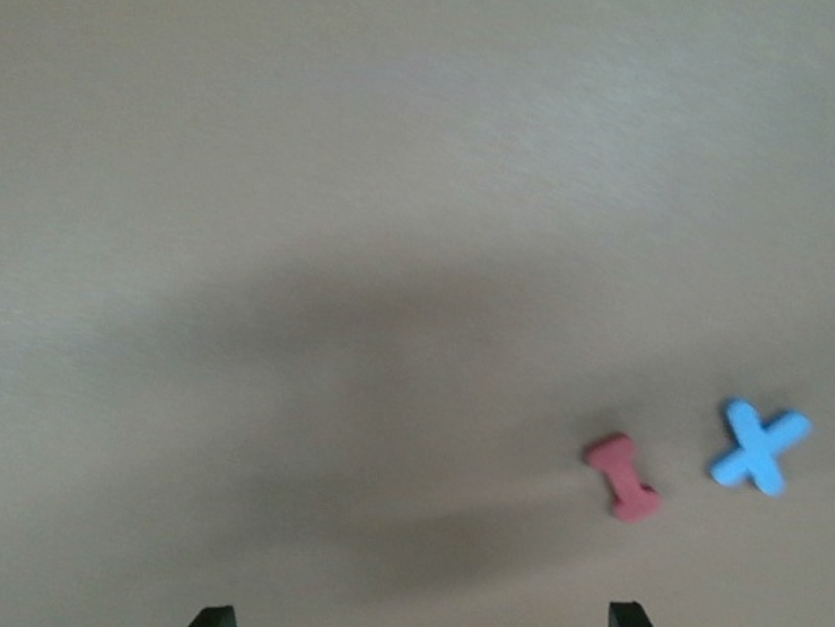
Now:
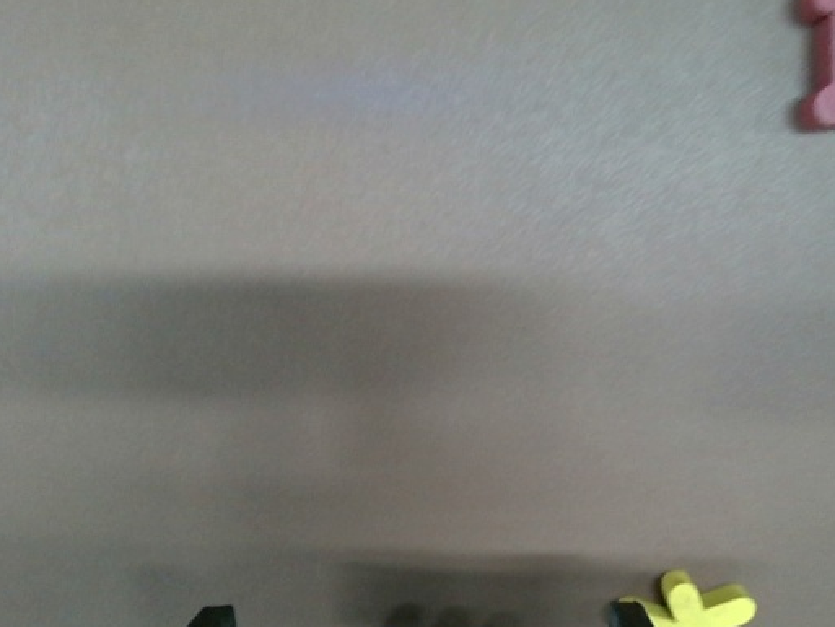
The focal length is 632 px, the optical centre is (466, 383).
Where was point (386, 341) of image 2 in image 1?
out of view
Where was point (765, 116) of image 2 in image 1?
[597, 512]
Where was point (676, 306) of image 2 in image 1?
[585, 624]
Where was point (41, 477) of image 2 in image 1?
out of view
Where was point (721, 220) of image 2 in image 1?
[593, 572]
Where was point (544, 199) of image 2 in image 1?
[483, 593]
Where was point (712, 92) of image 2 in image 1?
[559, 510]
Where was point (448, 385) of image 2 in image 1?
out of view
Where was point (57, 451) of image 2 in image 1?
out of view
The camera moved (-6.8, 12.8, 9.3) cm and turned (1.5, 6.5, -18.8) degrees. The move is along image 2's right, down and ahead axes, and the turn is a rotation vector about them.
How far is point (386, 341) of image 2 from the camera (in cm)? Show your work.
Match in image 1: out of view, so can't triangulate
Depth by eye: about 16.2 cm
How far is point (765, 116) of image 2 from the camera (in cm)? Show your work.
Match in image 1: (597, 512)
Lens distortion: small
Without the rotation = (597, 512) rotated by (-1.5, -6.5, 18.8) degrees = (475, 551)
Shift in y = 551 - 116 = 435 px
Pixels from centre = 551 - 383 = 168 px
Depth = (focal length * move down - pixels from centre * move ahead) / shift = (632 * 12.8 - 168 * 9.3) / 435 = (8089.6 - 1562.4) / 435 = 6527.2 / 435 = 15.0 cm
